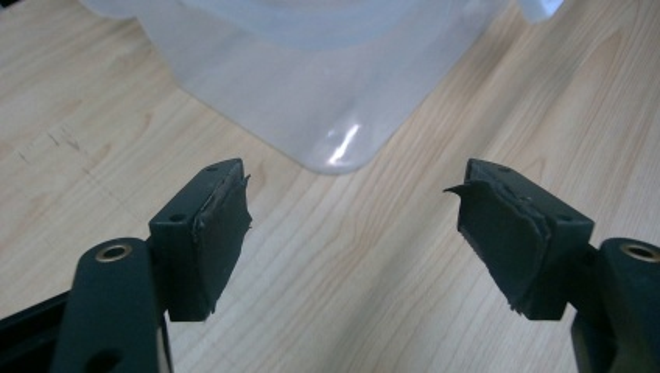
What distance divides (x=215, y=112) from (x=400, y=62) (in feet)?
0.449

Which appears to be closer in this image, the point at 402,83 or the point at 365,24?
the point at 402,83

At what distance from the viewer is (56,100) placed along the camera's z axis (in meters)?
0.248

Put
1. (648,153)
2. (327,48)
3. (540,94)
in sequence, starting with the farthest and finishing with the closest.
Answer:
(327,48), (540,94), (648,153)

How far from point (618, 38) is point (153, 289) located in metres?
0.331

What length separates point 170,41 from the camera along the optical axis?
0.912 ft

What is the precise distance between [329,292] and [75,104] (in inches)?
9.10

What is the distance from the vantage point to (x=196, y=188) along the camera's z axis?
8.5 centimetres

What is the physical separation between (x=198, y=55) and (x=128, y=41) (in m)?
0.071

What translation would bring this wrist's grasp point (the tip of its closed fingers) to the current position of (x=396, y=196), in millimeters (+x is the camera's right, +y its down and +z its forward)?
(27, -1, 74)

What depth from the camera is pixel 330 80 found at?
0.790 ft

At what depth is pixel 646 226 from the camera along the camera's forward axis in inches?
6.62

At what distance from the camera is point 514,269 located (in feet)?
0.263

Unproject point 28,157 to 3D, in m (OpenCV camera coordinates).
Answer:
(-0.197, -0.019, 0.220)

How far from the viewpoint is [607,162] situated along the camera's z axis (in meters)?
0.189

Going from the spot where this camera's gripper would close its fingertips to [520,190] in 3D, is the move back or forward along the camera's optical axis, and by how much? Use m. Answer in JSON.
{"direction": "back", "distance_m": 0.029}

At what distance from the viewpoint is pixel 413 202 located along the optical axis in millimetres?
184

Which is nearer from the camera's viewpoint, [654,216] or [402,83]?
[654,216]

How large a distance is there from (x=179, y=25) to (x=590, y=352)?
33.4 centimetres

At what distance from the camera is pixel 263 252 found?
0.174 metres

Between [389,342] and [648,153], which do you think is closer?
[389,342]

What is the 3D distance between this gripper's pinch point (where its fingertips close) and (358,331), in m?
0.071

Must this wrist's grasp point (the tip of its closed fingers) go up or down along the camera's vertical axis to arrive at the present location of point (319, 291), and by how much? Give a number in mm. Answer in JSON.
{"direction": "down", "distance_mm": 44}

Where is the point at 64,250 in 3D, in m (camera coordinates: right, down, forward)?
(-0.144, 0.036, 0.182)

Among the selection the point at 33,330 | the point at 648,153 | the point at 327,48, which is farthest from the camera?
the point at 327,48

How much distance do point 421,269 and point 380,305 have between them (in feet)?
0.088

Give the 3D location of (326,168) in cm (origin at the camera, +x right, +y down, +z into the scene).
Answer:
(-0.1, -1.0, 20.0)
